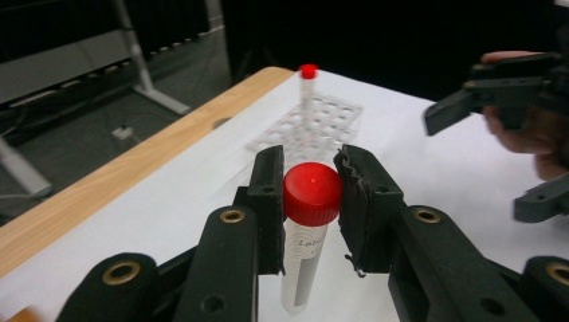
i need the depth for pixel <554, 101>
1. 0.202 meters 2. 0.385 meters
1.
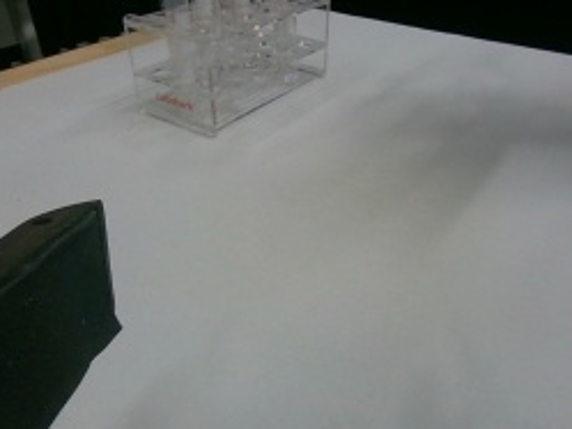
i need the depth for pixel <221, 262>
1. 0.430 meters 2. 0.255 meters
2.
